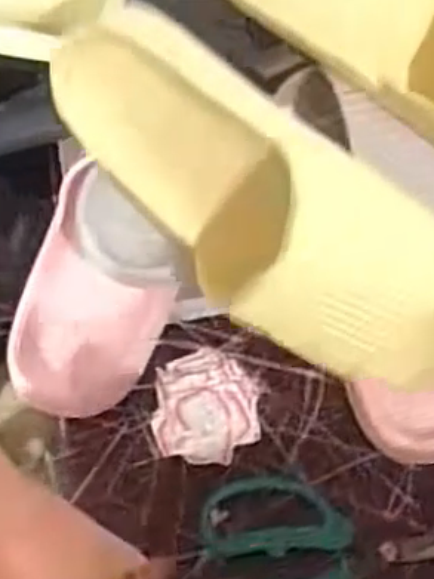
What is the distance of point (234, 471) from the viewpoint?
0.519 m

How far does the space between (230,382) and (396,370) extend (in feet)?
0.384

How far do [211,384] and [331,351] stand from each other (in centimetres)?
10.7

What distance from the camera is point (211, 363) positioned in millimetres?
544

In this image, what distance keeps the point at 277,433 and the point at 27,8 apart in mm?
334

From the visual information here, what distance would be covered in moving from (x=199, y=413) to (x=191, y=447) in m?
0.020

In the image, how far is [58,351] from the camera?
54.9cm

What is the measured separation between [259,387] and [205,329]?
52mm

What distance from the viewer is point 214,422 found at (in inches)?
20.68

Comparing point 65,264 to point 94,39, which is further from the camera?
point 65,264

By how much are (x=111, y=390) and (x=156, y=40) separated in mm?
212

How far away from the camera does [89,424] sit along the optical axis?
0.539 m

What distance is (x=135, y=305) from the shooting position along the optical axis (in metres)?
0.543

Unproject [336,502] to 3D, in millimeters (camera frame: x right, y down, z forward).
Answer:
(69, 121, 514)

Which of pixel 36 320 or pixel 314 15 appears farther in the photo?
pixel 36 320

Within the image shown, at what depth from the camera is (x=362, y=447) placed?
0.522 meters

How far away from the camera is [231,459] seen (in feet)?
1.707

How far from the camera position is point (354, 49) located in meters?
0.481

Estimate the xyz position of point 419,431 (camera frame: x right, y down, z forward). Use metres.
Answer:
(0.117, 0.082, 0.513)

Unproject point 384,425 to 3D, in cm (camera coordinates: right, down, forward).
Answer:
(9.7, 7.9, 51.7)
